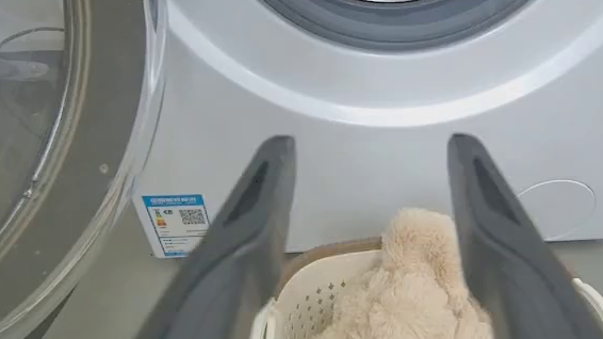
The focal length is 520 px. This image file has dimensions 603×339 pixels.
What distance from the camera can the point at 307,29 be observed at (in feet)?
1.59

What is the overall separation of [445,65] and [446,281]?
0.695 feet

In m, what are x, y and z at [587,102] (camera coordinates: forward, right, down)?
(0.494, 0.293, -0.067)

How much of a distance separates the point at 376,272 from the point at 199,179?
22.5cm

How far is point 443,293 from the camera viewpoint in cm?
48.6

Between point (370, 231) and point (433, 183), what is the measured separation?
10.7 cm

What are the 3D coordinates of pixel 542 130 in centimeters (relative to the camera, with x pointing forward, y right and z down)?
(52.3, 25.6, -4.0)

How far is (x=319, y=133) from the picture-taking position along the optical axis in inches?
21.52

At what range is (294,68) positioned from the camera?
20.26 inches

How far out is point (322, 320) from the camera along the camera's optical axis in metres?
0.53

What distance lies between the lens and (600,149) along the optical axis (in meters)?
0.54

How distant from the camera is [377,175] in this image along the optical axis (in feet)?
1.90

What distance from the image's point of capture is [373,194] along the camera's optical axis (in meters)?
0.60

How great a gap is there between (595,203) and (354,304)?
336mm

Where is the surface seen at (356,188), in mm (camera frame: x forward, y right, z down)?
(596, 62, 22)

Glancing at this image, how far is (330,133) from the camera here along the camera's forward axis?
0.55 metres
